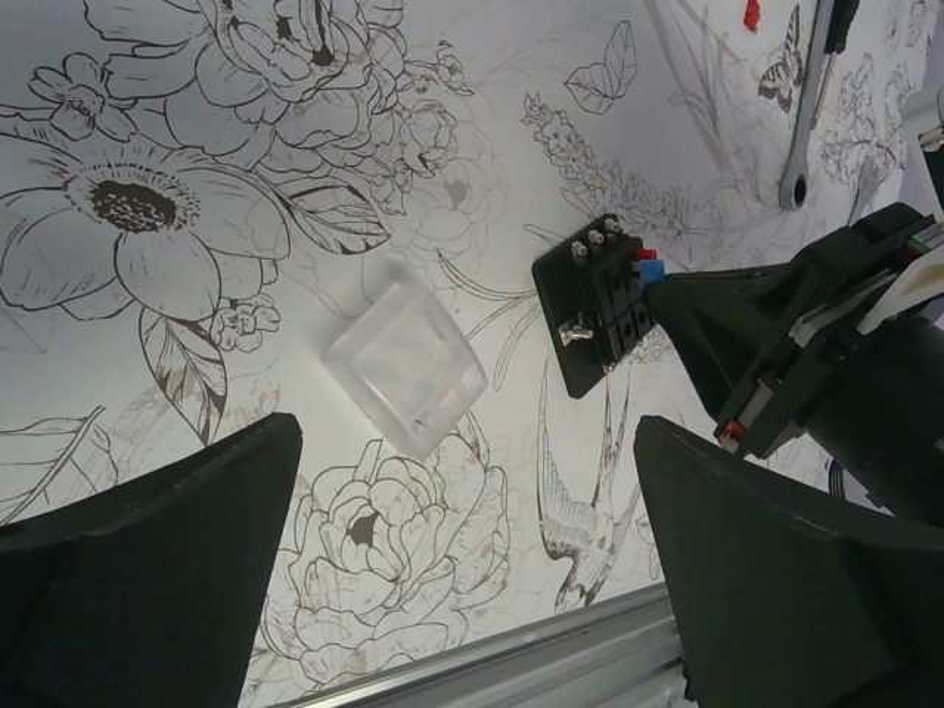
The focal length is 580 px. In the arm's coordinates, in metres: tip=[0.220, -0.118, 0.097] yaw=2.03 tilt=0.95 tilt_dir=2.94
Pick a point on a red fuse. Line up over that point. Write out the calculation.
Red fuse: at (752, 22)
Going straight down, the gripper lands at: (295, 370)
Offset right in the image ~ 0.344 m
Offset up in the image ~ 0.204 m
Image right, in the arm's axes = (cos(yaw), sin(yaw)) = (cos(2.03), sin(2.03)) = (-0.443, 0.896)
Image up, in the arm's axes = (-sin(yaw), cos(yaw)) = (-0.896, -0.443)
Move = offset right * image right + offset up * image up = 0.344 * (-0.443, 0.896) + 0.204 * (-0.896, -0.443) = (-0.335, 0.218) m
Target = tip + move = (0.220, -0.118) + (-0.335, 0.218) = (-0.115, 0.100) m
Distance to move = sqrt((-0.335)**2 + 0.218**2) = 0.400 m
Lined up to begin with (within 0.02 m)? 0.400 >= 0.02, so no
